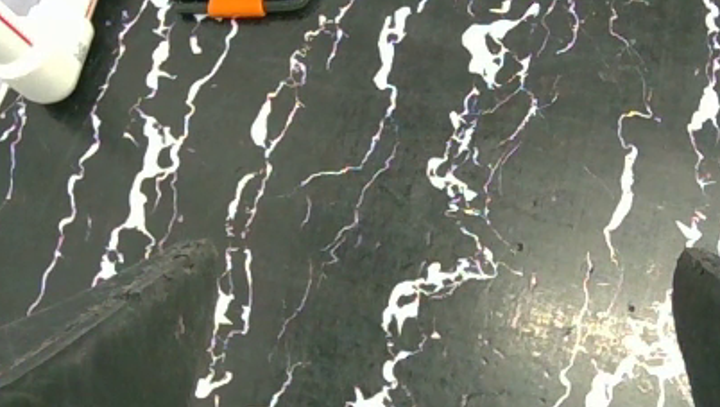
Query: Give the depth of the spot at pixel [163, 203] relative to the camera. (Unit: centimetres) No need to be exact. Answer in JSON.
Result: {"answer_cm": 43}
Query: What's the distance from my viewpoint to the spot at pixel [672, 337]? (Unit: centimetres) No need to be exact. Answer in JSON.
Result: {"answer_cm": 37}
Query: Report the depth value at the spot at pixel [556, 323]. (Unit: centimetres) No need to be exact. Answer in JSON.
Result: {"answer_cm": 38}
